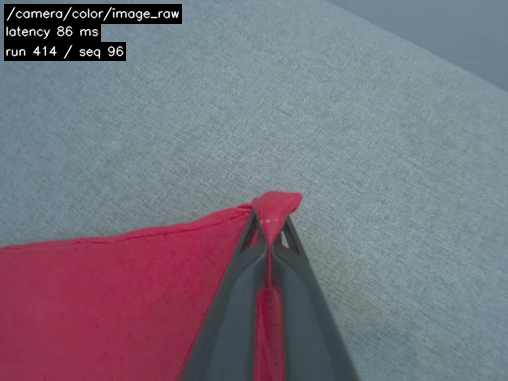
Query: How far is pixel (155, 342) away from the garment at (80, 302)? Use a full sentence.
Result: The distance separating pixel (155, 342) and the garment at (80, 302) is roughly 4.9 centimetres.
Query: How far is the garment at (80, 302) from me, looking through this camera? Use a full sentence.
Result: The camera is separated from the garment at (80, 302) by 14.5 centimetres.
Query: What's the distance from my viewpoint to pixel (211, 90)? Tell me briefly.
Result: The picture puts pixel (211, 90) at a depth of 18.0 centimetres.
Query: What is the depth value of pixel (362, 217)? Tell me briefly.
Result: Pixel (362, 217) sits 15.6 centimetres from the camera.
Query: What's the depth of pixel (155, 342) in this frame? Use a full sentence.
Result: From the viewpoint of this photo, pixel (155, 342) is 13.8 centimetres away.
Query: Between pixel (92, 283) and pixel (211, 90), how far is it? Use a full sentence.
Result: The actual distance between pixel (211, 90) and pixel (92, 283) is close to 14.1 centimetres.
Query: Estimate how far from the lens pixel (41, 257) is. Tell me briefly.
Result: Pixel (41, 257) appears at a camera distance of 15.5 centimetres.
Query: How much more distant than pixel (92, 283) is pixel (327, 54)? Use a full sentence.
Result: Behind pixel (92, 283), at a greater camera distance, sits pixel (327, 54), by 4.3 centimetres.
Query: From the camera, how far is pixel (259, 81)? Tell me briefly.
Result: Along the camera's viewing axis, pixel (259, 81) is 18.2 centimetres out.
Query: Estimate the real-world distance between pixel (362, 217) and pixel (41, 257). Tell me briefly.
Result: The distance from pixel (362, 217) to pixel (41, 257) is 19.5 centimetres.
